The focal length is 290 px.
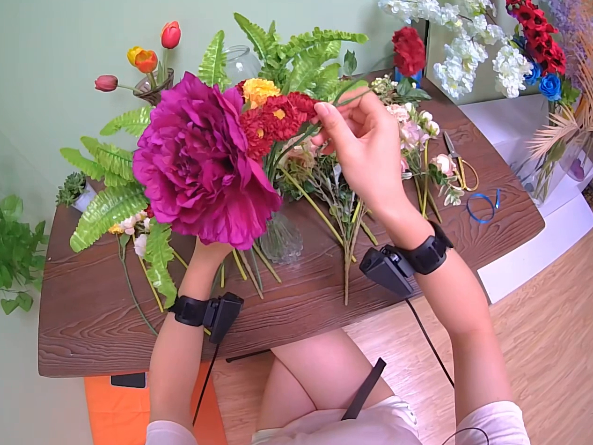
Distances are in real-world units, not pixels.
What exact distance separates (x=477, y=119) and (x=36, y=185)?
5.132 feet

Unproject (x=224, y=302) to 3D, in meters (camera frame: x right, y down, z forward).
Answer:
(-0.092, 0.103, 0.354)

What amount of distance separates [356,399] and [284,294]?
247 millimetres

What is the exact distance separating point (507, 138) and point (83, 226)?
3.740 ft

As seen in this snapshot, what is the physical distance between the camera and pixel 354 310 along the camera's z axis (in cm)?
42.7

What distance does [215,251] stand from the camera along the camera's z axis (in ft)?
1.118

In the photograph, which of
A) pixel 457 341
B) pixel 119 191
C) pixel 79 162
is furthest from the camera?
pixel 457 341

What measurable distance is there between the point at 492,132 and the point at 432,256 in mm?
843

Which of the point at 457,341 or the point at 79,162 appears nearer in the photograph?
the point at 79,162

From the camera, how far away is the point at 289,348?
1.800 feet

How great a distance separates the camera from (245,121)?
0.228 metres

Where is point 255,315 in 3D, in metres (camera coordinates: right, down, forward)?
(-0.064, 0.149, 0.443)

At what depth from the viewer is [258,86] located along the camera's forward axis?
25.7cm

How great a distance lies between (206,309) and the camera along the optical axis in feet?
1.136

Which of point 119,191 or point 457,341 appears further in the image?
point 457,341

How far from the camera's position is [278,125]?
0.253 metres

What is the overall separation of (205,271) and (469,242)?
17.22 inches

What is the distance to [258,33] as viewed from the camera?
272 mm

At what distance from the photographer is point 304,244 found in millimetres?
499

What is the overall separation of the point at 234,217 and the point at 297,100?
0.128 m

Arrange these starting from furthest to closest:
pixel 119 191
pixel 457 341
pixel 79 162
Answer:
1. pixel 457 341
2. pixel 119 191
3. pixel 79 162

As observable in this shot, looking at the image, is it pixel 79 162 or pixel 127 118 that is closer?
pixel 79 162

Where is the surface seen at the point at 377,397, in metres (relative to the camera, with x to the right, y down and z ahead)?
(0.170, 0.344, 0.478)
